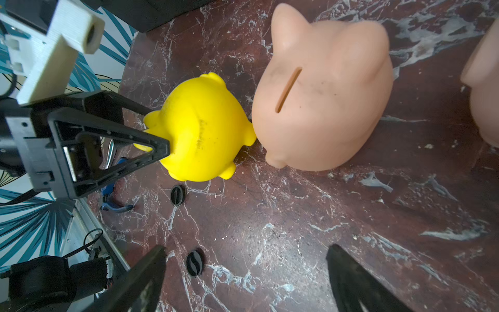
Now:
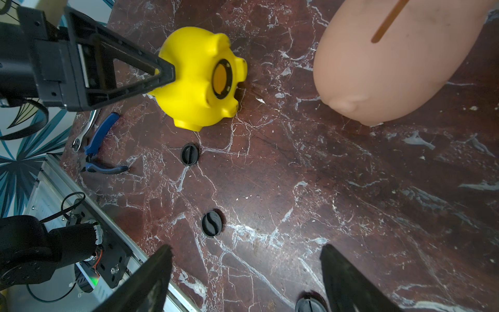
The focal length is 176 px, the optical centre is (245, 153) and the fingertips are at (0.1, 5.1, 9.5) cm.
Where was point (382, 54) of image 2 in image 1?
[286, 121]
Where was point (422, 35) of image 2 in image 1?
[313, 106]
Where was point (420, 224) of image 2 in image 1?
[385, 276]
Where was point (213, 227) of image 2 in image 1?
[195, 266]
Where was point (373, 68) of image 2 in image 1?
[282, 134]
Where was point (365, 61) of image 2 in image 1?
[276, 127]
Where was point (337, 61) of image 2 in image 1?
[259, 124]
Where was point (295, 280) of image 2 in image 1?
out of view
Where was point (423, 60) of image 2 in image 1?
[322, 126]
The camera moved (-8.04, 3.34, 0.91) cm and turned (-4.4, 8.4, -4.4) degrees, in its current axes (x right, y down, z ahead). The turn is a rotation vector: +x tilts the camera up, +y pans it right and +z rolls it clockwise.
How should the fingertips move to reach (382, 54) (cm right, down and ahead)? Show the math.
Match in image 1: (286, 121)
Lens distortion: small
With the camera's turn undone = (286, 121) rotated by (4.4, -8.4, 4.4) degrees = (263, 110)
Shift in x = 263 - 382 = -119 px
Pixels from centre = 263 - 245 = 18 px
Depth = (focal length * move right - pixels from centre * move ahead) / shift = (176 * (-8.04) - 18 * 0.91) / (-119) = (-1415.04 - 16.38) / (-119) = -1431.42 / (-119) = 12.0 cm
Right of the camera: about 9.4 cm
Down from the camera: about -6.3 cm
From the fingertips = (right, down, depth) - fingertips = (9.4, -6.3, 12.0) - (0.1, 5.1, 9.5) = (9.3, -11.4, 2.5) cm
Between the fingers? no
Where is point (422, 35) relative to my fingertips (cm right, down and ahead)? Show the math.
Match in image 1: (313, 106)
Lens distortion: small
With the camera's turn undone = (313, 106) rotated by (4.4, -8.4, 4.4) degrees = (290, 98)
Shift in x = 290 - 422 = -132 px
Pixels from centre = 290 - 245 = 45 px
Depth = (focal length * move right - pixels from centre * move ahead) / shift = (176 * (-8.04) - 45 * 0.91) / (-132) = (-1415.04 - 40.95) / (-132) = -1455.99 / (-132) = 11.0 cm
Right of the camera: about 11.2 cm
Down from the camera: about -6.9 cm
From the fingertips = (right, down, depth) - fingertips = (11.2, -6.9, 11.0) - (0.1, 5.1, 9.5) = (11.1, -12.0, 1.5) cm
Between the fingers? no
